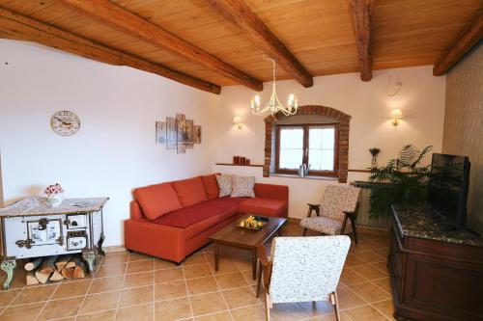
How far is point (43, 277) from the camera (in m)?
2.703
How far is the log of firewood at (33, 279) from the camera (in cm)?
268.0
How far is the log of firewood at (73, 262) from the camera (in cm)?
288.9
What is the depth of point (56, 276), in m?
2.764
